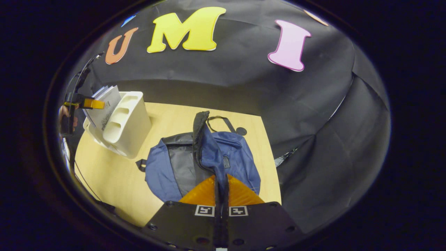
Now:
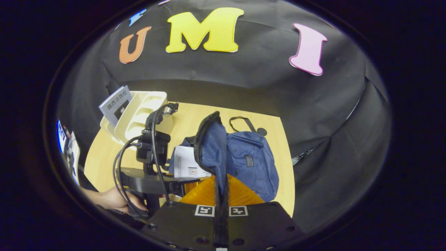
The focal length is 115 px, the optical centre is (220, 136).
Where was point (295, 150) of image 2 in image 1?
[278, 149]
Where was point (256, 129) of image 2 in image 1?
[235, 128]
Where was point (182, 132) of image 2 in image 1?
[159, 133]
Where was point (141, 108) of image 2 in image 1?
[118, 108]
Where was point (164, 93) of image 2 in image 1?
[141, 93]
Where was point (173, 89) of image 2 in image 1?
[151, 89]
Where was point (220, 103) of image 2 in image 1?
[197, 103]
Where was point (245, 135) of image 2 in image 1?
[220, 135]
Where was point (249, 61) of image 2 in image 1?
[227, 59]
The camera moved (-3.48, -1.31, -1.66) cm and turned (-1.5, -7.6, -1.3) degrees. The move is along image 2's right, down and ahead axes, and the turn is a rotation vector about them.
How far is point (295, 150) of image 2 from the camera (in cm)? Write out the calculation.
Match in image 1: (278, 149)
Lens distortion: too large to triangulate
Estimated depth ≈ 73.8 cm
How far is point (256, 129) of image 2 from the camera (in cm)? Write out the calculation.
Match in image 1: (235, 128)
Lens distortion: small
With the camera's turn undone = (235, 128) rotated by (1.5, 7.6, 1.3) degrees = (251, 125)
Shift in x = 251 - 256 = -5 px, too small to triangulate
Estimated depth ≈ 56.1 cm
